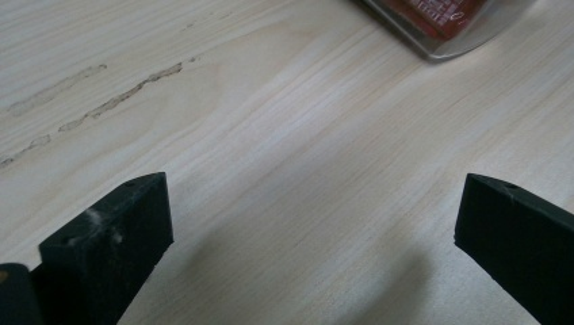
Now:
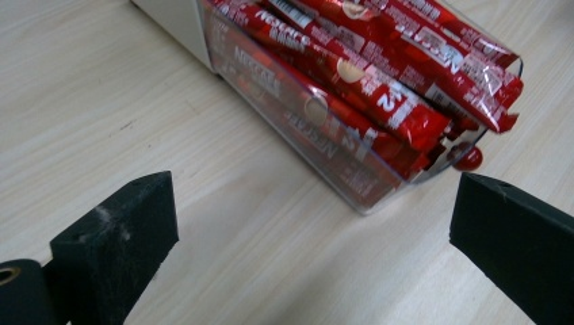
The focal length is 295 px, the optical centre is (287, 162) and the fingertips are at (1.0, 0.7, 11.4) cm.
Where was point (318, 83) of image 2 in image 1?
out of view
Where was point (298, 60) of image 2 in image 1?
out of view
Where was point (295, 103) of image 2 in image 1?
out of view
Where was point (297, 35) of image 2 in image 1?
out of view
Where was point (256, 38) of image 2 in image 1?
out of view
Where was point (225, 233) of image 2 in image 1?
[261, 73]
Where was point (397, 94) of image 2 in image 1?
out of view
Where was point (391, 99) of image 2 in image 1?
out of view
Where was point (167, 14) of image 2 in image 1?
out of view
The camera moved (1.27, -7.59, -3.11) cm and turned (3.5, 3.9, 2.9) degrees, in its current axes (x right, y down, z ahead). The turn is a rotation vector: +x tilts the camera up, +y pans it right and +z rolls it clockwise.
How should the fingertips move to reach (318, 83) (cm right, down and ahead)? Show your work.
Match in image 1: out of view, so can't triangulate
Depth ≈ 14.7 cm
Right of the camera = (x - centre x) · depth / focal length = (318 - 287) · 14.7 / 295 = 1.5 cm
Down from the camera = (y - centre y) · depth / focal length = (83 - 162) · 14.7 / 295 = -3.9 cm
Offset = (right, down, depth) - fingertips = (1.5, -3.9, 14.7) - (1.0, 0.7, 11.4) = (0.5, -4.6, 3.3) cm
If I closed now, would that point be between the fingertips? no
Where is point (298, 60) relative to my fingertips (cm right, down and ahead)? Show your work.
Match in image 1: out of view, so can't triangulate
Depth ≈ 14.9 cm
Right of the camera = (x - centre x) · depth / focal length = (298 - 287) · 14.9 / 295 = 0.6 cm
Down from the camera = (y - centre y) · depth / focal length = (60 - 162) · 14.9 / 295 = -5.2 cm
Offset = (right, down, depth) - fingertips = (0.6, -5.2, 14.9) - (1.0, 0.7, 11.4) = (-0.4, -5.9, 3.5) cm
If I closed now, would that point be between the fingertips? no
